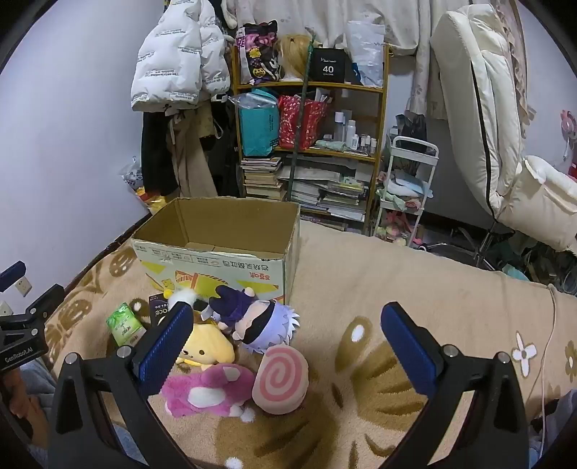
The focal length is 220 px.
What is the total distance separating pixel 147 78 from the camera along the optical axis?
21.07 inches

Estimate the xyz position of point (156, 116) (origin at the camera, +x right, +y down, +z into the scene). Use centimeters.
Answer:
(-61.8, -58.0, 80.0)

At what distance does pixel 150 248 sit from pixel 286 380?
0.249 meters

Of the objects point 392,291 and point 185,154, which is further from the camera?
point 185,154

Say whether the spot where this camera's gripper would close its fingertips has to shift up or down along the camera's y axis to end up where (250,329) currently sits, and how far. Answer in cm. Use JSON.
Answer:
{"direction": "down", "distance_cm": 7.3}

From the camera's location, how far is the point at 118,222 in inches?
40.79

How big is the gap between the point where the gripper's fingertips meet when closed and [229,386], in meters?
0.154

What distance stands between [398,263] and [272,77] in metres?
0.965

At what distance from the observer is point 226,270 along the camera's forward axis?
0.885 ft

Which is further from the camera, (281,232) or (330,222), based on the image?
(330,222)

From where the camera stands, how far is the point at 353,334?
0.293 meters

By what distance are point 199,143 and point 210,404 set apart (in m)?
1.116

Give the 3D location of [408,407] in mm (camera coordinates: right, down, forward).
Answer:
(157, 218, 193)

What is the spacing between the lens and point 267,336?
25.4 cm

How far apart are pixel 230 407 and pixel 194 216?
340 mm

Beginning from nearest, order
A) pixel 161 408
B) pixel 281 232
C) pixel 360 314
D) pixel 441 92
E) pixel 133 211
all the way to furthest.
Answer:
pixel 161 408 < pixel 360 314 < pixel 281 232 < pixel 441 92 < pixel 133 211

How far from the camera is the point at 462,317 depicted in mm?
288

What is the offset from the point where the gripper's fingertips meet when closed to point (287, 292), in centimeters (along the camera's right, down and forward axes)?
(0.0, 3.5, 17.1)

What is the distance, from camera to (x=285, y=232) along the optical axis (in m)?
0.391

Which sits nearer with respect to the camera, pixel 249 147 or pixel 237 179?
pixel 249 147

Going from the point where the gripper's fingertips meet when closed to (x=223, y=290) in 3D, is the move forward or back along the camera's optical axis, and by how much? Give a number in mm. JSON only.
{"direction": "forward", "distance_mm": 129}

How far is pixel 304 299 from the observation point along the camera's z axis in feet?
1.132

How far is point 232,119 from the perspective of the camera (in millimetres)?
1099

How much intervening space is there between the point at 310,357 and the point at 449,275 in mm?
338

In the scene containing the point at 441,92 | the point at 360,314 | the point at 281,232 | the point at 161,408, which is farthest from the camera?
the point at 441,92

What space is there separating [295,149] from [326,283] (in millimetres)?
709

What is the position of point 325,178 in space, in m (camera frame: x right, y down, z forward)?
(0.188, -0.299, 1.058)
